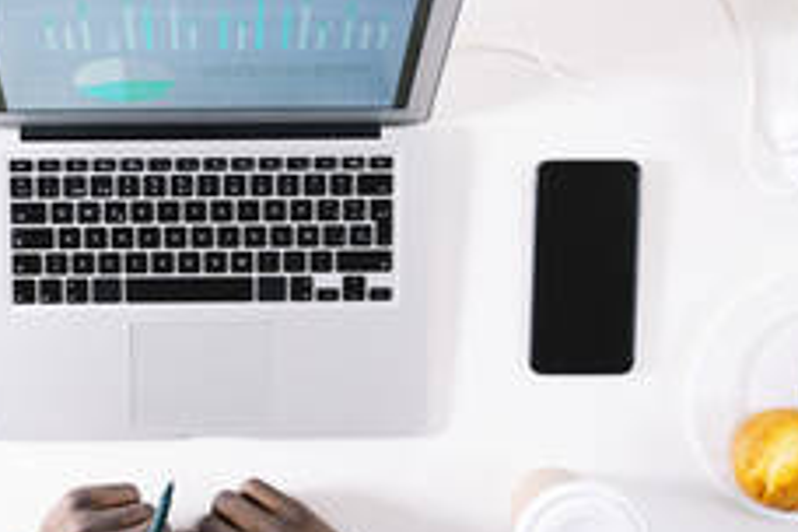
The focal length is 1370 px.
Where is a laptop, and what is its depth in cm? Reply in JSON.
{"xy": [201, 197], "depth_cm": 97.7}
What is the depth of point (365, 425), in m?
1.00
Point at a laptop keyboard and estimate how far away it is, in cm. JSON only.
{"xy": [201, 229], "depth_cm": 98.0}
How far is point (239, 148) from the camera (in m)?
0.97
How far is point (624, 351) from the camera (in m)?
1.00
